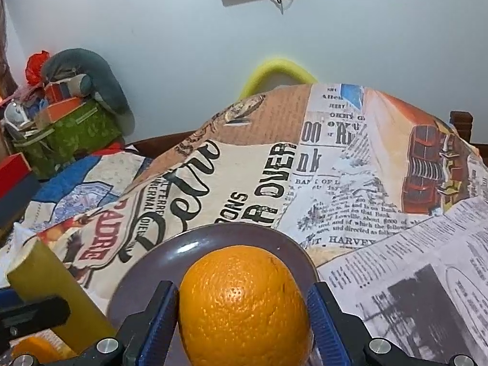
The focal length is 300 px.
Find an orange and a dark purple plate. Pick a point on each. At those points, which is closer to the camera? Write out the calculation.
Orange: at (245, 328), depth ≈ 10.1 cm
Dark purple plate: at (170, 259), depth ≈ 30.5 cm
Depths: 10.1 < 30.5
Closer to the camera: orange
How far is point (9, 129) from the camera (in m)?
1.385
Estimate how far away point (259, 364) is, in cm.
10.0
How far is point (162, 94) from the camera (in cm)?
151.8
